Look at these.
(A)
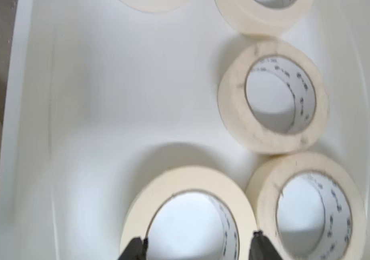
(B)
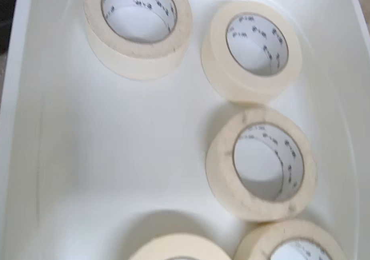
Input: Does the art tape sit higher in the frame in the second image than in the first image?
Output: no
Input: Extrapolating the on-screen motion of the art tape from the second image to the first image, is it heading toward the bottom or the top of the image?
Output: the top
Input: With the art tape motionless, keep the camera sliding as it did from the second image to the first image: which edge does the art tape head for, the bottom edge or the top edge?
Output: the top edge
